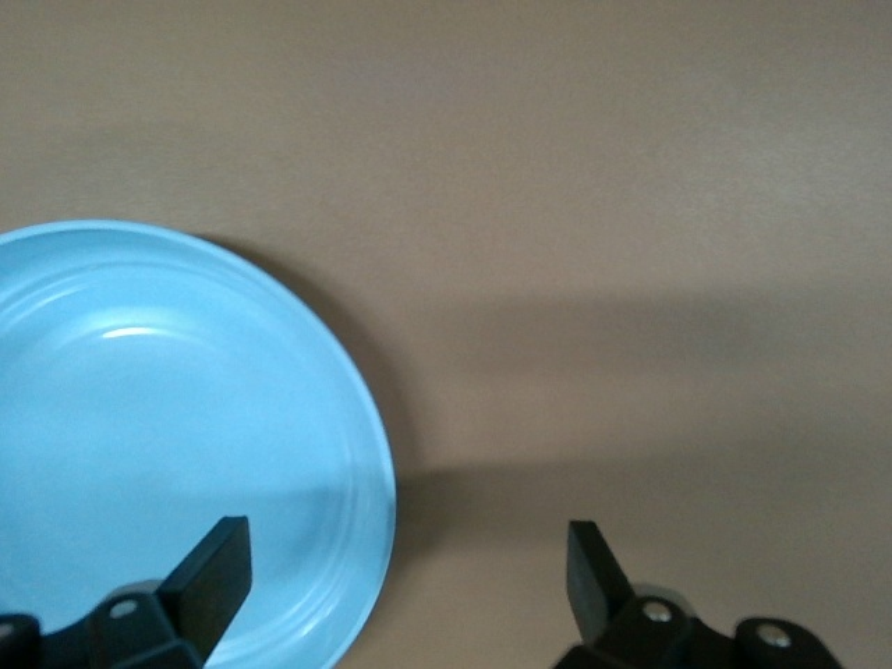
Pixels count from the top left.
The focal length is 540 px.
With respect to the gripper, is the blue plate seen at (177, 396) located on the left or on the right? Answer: Left.
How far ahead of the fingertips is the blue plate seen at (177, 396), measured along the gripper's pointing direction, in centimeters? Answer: About 5 centimeters.
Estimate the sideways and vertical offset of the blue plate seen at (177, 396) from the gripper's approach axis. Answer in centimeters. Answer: Left by 9 centimeters, up by 3 centimeters.
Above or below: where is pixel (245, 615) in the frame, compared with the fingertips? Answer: Below.
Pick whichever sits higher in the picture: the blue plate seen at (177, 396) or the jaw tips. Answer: The blue plate seen at (177, 396).
